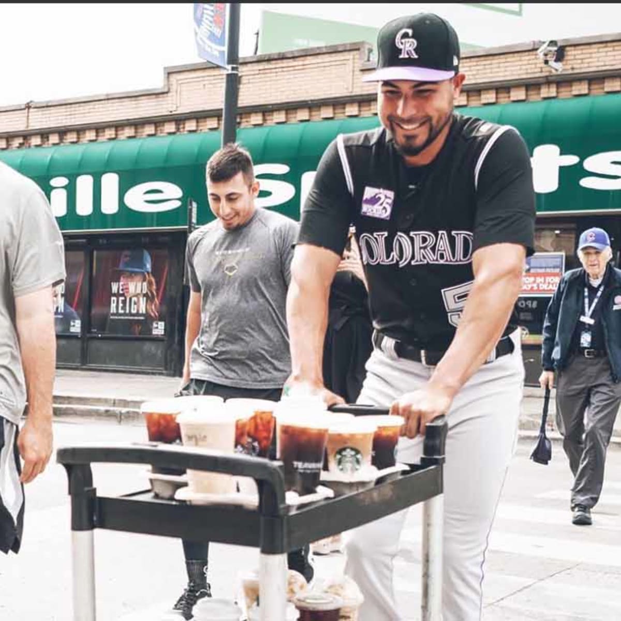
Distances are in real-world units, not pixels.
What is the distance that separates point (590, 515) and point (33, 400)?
4.83m

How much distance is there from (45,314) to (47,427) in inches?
13.6

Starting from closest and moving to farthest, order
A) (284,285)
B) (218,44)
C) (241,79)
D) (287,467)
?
(287,467) < (284,285) < (218,44) < (241,79)

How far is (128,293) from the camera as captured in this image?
18641 millimetres

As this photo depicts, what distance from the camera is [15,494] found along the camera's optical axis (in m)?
3.15

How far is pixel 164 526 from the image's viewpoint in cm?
214

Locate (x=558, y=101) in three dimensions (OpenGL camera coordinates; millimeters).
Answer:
(3468, 2925, -14594)

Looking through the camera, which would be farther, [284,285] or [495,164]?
[284,285]

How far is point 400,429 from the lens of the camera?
2555mm

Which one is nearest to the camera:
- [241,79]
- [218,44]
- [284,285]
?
[284,285]

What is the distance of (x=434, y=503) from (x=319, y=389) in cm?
49

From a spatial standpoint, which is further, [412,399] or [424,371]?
[424,371]

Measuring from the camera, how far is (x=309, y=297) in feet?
10.1

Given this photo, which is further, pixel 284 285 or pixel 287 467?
pixel 284 285

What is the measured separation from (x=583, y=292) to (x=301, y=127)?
1004 cm

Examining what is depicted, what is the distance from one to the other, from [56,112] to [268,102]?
4.84 meters

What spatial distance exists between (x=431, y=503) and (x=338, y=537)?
3331mm

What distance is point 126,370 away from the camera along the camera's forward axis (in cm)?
1856

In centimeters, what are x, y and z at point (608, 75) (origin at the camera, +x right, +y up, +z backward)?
(410, 323, -1434)

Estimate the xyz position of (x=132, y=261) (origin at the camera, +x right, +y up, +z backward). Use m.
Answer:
(-3.19, 0.89, -18.67)

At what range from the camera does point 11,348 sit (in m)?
3.18

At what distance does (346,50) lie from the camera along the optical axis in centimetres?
1684

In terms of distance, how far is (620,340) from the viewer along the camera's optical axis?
714cm
